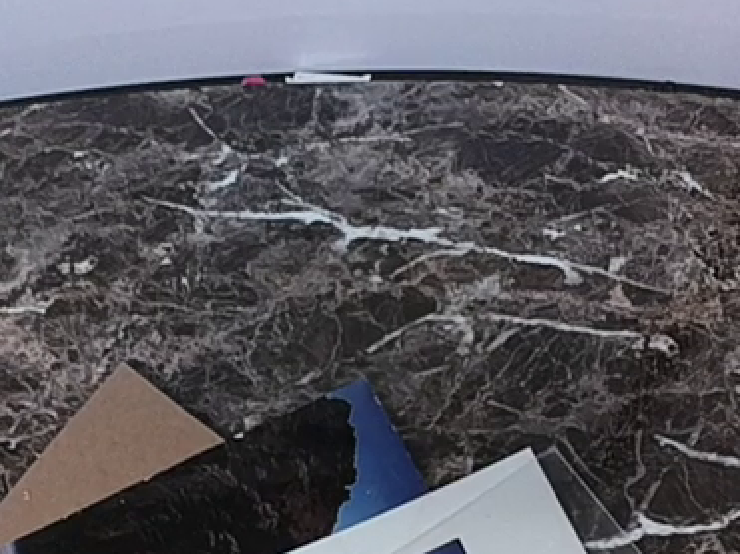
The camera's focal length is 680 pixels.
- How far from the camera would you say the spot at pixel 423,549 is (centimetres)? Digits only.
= 29.0
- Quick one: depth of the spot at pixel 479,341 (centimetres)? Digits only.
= 35.4
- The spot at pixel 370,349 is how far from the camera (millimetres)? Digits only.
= 357
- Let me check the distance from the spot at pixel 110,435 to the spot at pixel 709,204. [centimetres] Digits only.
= 38.0
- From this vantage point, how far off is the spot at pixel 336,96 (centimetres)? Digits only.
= 47.9
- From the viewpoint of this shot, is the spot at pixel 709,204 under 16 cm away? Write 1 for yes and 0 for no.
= 0
